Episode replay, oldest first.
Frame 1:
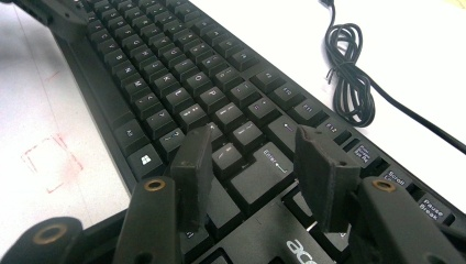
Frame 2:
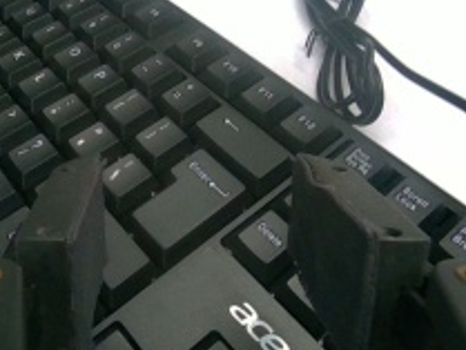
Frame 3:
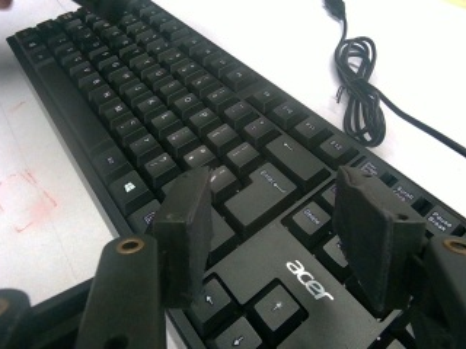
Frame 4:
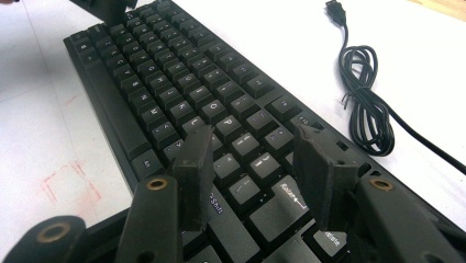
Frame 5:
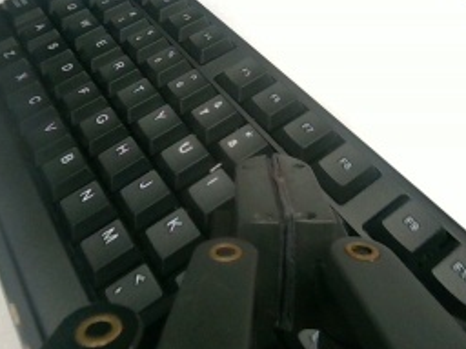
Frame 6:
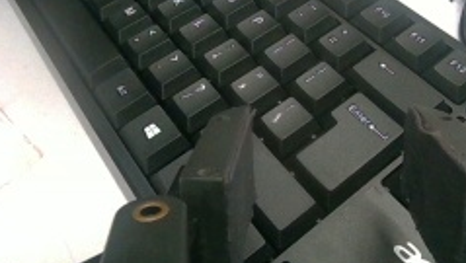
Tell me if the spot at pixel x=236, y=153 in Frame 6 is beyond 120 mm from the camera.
no
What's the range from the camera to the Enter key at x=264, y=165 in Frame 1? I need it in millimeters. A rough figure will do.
roughly 129 mm
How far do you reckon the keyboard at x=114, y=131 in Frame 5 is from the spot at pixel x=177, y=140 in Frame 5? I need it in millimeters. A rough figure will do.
roughly 25 mm
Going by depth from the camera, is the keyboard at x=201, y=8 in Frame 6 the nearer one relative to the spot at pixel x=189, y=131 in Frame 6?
no
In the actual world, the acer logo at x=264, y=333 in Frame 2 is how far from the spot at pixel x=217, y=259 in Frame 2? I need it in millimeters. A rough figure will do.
roughly 24 mm
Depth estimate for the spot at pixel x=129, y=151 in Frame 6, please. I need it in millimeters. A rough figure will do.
roughly 152 mm
